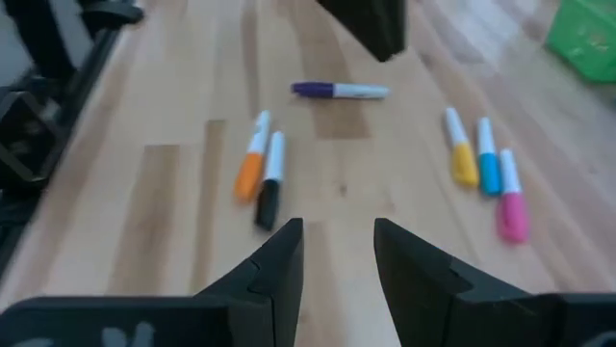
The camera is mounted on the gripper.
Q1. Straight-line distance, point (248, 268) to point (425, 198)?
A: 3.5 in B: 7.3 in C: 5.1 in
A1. B

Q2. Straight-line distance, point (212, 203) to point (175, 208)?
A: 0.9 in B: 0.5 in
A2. A

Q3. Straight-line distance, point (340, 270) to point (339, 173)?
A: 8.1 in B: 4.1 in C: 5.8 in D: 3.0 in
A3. D

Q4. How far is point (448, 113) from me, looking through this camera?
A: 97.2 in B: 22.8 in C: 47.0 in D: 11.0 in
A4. D

